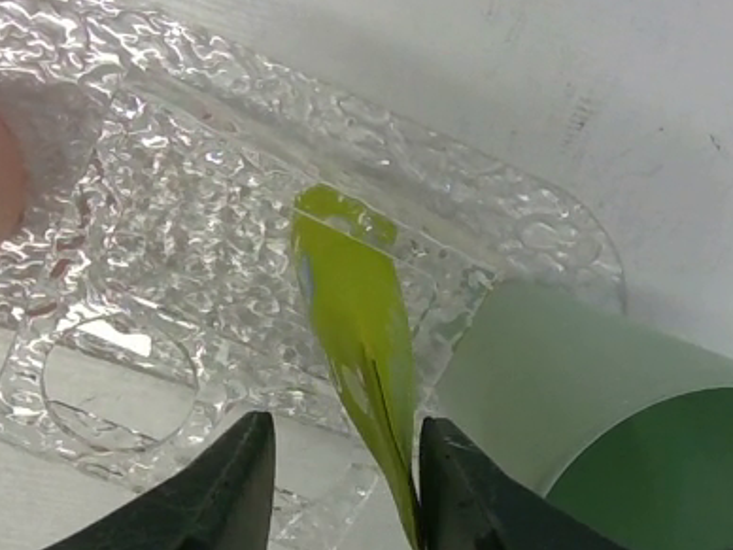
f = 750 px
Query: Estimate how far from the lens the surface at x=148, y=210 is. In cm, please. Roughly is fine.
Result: 25 cm
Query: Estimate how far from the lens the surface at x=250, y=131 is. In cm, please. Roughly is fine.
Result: 25 cm
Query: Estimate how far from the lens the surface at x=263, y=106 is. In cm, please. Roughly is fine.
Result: 25 cm
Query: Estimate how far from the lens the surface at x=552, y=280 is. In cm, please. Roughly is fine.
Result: 28 cm
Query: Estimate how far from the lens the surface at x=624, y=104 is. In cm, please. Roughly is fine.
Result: 27 cm
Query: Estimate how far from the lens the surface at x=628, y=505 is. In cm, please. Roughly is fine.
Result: 23 cm
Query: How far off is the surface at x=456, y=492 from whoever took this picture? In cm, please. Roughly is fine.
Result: 10 cm
